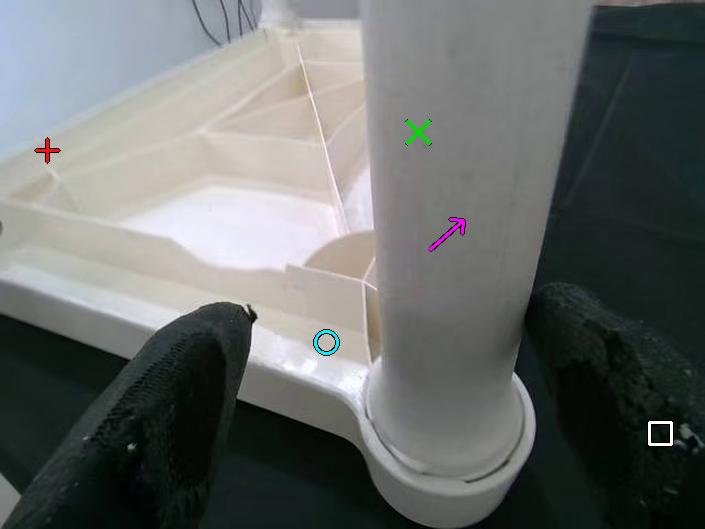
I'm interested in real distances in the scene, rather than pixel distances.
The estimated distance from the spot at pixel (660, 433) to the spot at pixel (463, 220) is 3.9 cm.
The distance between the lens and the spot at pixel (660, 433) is 5.9 cm.
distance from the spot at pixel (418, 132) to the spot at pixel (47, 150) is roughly 25.1 cm
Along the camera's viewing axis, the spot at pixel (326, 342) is 14.6 cm out.
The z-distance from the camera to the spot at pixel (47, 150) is 24.2 cm.
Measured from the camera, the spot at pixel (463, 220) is 7.3 cm away.
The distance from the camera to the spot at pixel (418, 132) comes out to 6.7 cm.
